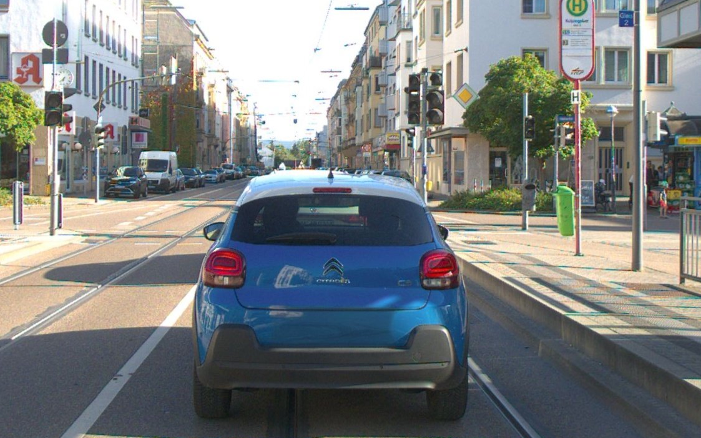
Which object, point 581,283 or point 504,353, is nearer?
point 504,353

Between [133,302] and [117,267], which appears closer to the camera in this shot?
[133,302]

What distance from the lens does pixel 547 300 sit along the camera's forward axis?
9308 mm

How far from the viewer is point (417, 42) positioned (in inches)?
2778

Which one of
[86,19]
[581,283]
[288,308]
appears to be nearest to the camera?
[288,308]

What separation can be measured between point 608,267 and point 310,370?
813 cm

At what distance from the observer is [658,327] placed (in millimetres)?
7758

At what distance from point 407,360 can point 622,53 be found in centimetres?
4499

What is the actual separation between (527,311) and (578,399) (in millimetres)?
3141

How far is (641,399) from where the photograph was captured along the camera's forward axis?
6305mm

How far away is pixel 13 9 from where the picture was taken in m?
47.0

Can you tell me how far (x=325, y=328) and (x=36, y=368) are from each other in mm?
3036

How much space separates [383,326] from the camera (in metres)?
5.81

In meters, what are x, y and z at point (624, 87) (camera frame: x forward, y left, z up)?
(47.83, -12.98, 5.96)

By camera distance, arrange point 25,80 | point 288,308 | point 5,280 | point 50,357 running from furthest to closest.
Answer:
point 25,80, point 5,280, point 50,357, point 288,308

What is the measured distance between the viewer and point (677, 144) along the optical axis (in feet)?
128

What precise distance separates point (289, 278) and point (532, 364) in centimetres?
292

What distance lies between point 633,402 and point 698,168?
34.9m

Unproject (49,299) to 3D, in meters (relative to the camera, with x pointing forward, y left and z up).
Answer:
(11.76, 3.52, -0.90)

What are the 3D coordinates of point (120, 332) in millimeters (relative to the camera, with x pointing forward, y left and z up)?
(9285, 2117, -991)

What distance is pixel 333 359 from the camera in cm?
577

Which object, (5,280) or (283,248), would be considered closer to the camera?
(283,248)

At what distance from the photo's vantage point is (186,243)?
20.6 metres
